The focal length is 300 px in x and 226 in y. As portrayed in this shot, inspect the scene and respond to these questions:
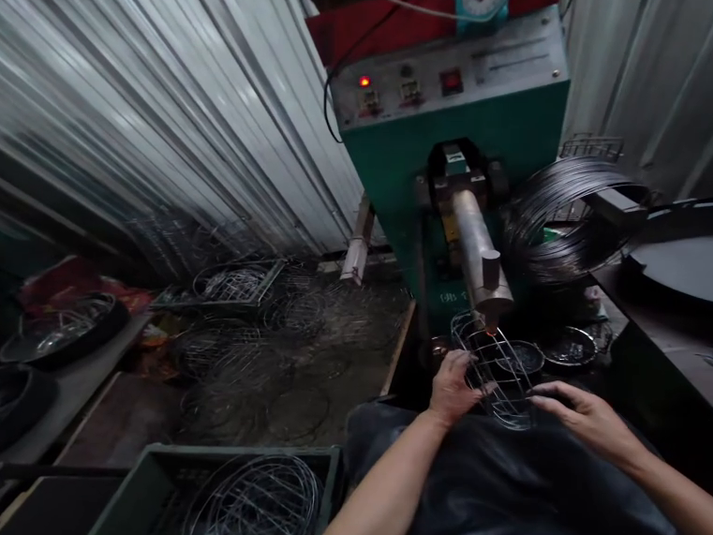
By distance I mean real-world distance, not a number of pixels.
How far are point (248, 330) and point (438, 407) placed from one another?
114.8cm

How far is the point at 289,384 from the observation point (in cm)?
117.6

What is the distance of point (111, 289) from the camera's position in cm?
175.9

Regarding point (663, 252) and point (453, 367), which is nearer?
point (453, 367)

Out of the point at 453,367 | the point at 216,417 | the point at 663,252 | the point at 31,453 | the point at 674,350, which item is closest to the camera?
the point at 453,367

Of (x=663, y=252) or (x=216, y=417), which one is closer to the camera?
(x=663, y=252)

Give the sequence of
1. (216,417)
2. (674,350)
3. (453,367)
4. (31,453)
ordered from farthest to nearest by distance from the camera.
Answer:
(216,417) > (31,453) > (674,350) > (453,367)

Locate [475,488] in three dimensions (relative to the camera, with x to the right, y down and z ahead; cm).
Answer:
(17.1, 42.8, 36.8)

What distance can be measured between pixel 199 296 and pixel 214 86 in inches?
40.26

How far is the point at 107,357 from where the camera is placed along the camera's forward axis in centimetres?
127.9

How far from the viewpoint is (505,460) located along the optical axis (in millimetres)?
398

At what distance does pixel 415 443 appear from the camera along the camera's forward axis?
34.8cm

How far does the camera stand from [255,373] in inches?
48.13

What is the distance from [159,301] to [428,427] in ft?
5.171

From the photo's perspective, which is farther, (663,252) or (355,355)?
(355,355)

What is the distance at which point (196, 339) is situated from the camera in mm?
1379

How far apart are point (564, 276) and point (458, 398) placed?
40.8 centimetres

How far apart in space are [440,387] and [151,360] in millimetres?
1566

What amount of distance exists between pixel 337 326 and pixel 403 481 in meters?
1.065

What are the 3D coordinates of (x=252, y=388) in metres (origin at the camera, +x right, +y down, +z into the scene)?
(-0.408, 0.646, 1.194)

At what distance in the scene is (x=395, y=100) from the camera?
0.498 meters

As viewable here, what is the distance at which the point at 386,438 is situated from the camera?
478 millimetres

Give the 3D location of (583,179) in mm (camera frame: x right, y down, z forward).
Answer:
(365, -188, 452)
